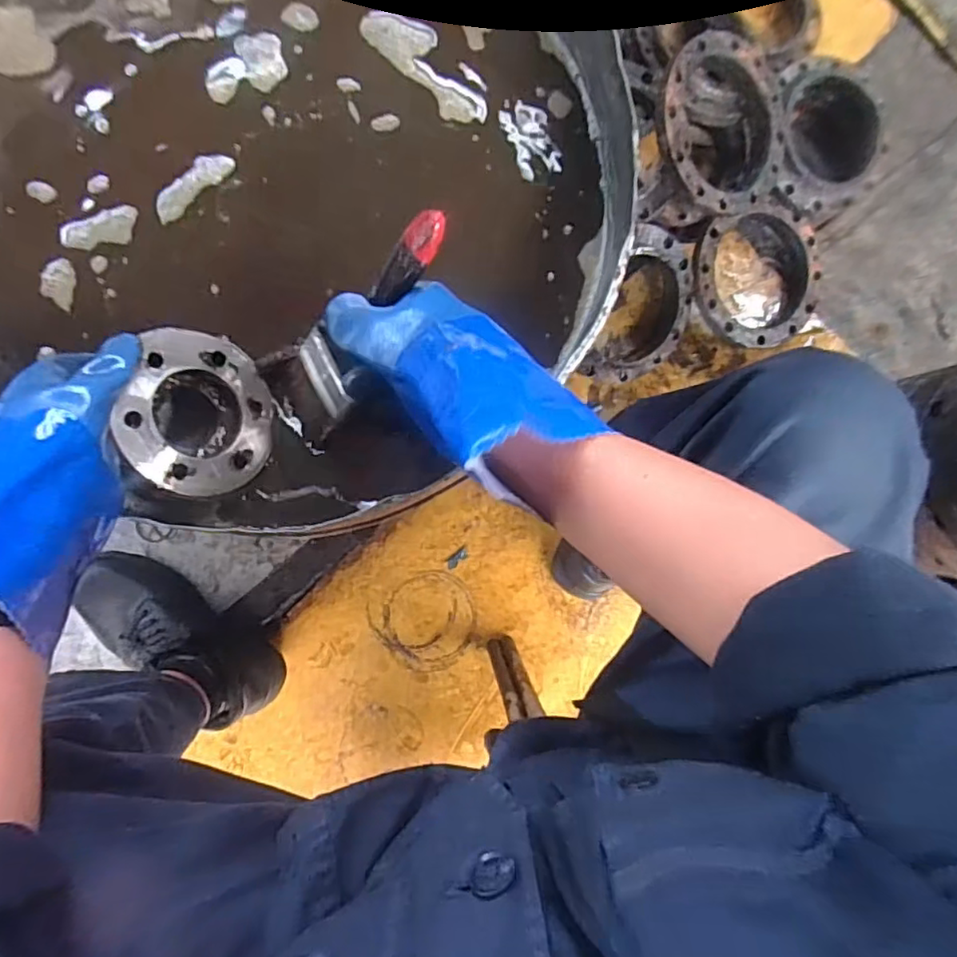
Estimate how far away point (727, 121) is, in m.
0.720
